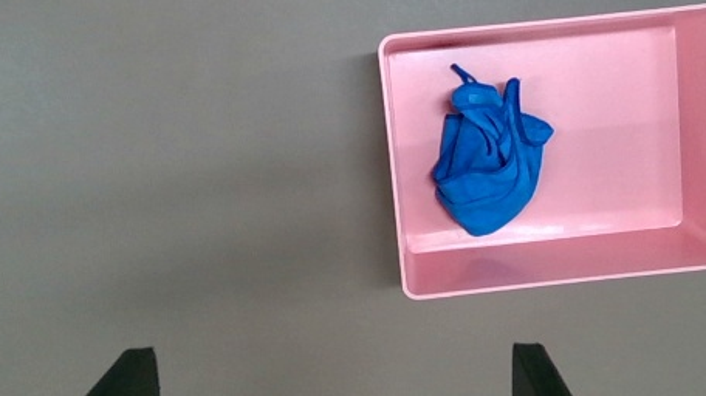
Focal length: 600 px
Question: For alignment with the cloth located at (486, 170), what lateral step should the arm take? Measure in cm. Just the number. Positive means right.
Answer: +12.5

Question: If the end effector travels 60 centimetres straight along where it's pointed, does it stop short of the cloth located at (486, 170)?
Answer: No

